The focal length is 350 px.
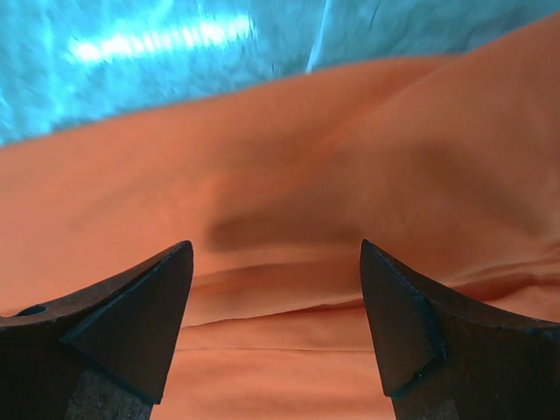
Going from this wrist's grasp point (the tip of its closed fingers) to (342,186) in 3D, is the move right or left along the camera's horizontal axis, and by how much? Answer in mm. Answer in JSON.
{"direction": "right", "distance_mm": 29}

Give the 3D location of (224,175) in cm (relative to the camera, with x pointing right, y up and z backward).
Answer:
(-2.8, 1.5, -15.5)

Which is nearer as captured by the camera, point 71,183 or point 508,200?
point 508,200

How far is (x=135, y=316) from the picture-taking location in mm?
94

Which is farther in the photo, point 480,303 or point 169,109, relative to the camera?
point 169,109

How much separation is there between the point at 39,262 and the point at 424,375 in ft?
0.658

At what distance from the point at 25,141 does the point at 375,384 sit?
224 mm

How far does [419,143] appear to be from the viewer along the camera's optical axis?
0.136 meters

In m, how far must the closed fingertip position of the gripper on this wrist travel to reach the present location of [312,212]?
0.024

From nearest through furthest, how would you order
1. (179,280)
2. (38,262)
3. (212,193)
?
(179,280)
(212,193)
(38,262)

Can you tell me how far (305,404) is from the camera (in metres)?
0.212

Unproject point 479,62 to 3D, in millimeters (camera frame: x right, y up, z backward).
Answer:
(70, 53, -124)

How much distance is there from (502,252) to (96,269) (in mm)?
201

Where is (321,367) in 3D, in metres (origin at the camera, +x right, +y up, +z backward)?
(0.020, -0.092, -0.197)

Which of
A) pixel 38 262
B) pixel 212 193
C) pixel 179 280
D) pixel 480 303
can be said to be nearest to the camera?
pixel 480 303

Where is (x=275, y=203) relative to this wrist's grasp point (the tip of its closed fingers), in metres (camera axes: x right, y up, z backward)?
(0.000, 0.021, -0.007)

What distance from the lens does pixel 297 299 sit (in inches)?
6.75

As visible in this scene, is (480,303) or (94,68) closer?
(480,303)

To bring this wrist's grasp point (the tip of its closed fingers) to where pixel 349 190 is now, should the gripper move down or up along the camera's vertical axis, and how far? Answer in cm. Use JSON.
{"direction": "up", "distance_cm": 2.6}

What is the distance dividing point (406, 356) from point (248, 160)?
9.9 cm

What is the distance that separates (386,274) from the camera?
108 millimetres

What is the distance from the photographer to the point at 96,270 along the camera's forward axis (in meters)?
0.185

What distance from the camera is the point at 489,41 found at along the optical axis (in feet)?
0.408

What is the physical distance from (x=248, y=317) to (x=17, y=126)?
14.3 centimetres

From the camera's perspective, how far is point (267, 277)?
0.173 m

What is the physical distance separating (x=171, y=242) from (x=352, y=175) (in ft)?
0.314

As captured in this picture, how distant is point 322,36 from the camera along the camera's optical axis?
0.424 ft
